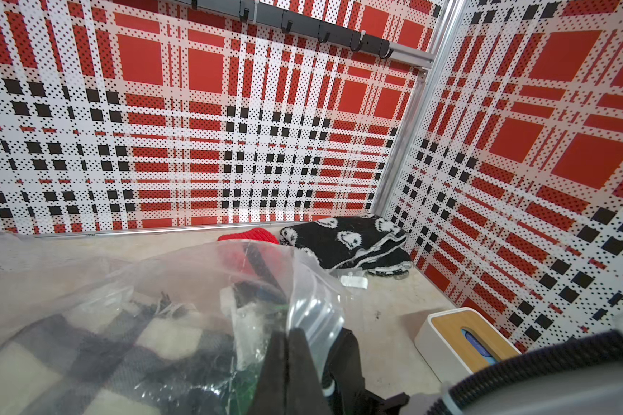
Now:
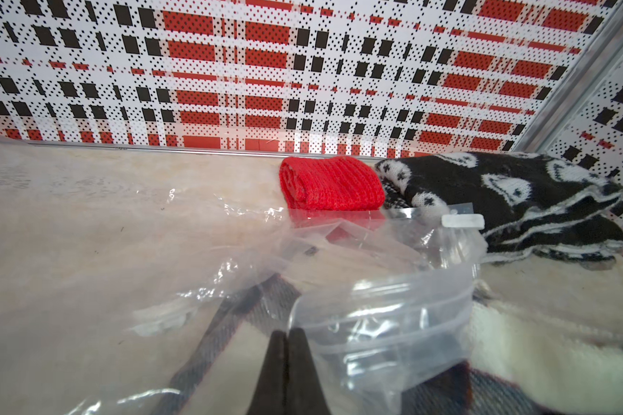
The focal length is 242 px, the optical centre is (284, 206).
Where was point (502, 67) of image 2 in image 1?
[350, 164]
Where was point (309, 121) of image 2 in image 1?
[238, 202]
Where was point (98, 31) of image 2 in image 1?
[82, 160]
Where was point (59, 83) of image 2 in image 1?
[43, 192]
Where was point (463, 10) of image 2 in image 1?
[320, 138]
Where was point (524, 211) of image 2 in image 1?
[355, 252]
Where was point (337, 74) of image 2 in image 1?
[253, 173]
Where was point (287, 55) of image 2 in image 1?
[219, 165]
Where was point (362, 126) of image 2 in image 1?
[275, 201]
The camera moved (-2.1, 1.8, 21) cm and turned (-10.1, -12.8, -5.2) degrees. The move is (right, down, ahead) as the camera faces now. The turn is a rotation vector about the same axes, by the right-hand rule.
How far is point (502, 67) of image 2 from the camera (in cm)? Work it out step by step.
Same point in image 1: (350, 164)
Lens distortion: small, but non-square pixels can throw off triangulation
Estimated depth ≈ 43.4 cm
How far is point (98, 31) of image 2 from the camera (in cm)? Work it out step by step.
Same point in image 1: (82, 160)
Lens distortion: small, but non-square pixels can throw off triangulation
Estimated depth ≈ 34.6 cm
